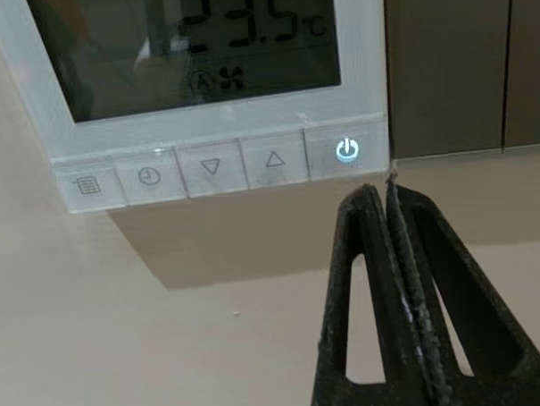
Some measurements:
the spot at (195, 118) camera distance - 5.5 inches
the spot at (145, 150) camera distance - 5.7 inches
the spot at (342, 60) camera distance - 5.2 inches
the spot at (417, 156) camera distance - 6.0 inches
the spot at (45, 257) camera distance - 7.2 inches
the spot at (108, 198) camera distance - 6.0 inches
